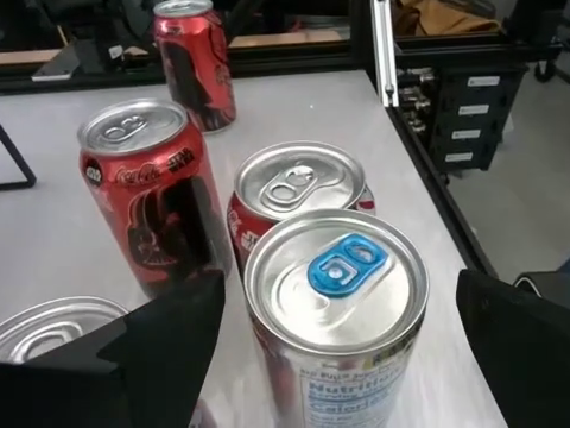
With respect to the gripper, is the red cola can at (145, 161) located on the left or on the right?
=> left
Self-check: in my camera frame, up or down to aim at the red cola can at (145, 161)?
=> up
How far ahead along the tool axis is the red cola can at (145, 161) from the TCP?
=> 0.083 m
